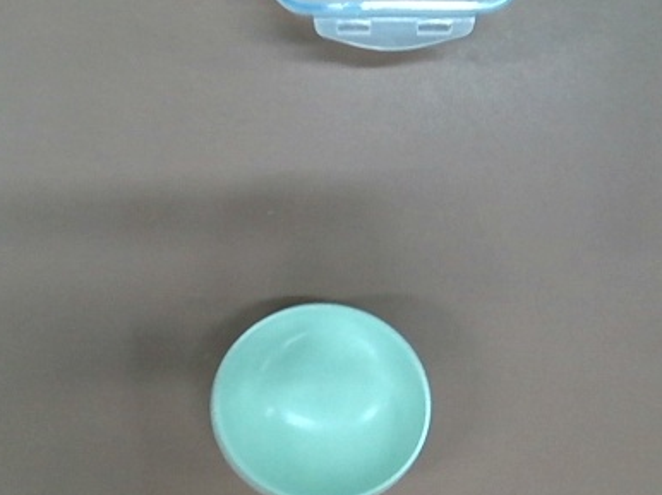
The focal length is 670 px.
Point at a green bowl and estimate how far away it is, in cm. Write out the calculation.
Pixel: (319, 398)
Edges: (211, 405), (429, 405)
Span in the image = 429 - 211 = 218 px
Physical span ≈ 13.7 cm
Distance from the camera = focal length * physical span / span in the image = 670 * 13.7 / 218 = 42.1 cm
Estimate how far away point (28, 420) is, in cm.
46.6
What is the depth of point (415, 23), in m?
0.344
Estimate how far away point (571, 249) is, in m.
0.426
